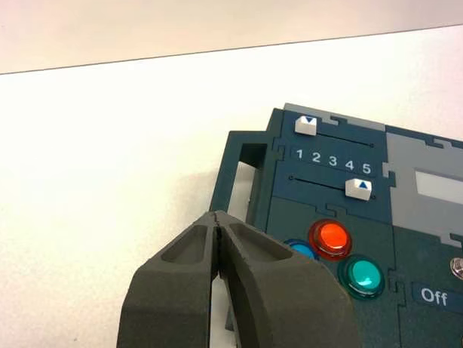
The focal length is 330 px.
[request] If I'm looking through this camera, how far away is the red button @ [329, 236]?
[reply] The red button @ [329, 236] sits about 9.8 inches away.
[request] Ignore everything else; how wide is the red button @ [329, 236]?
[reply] It's about 1.2 inches across.
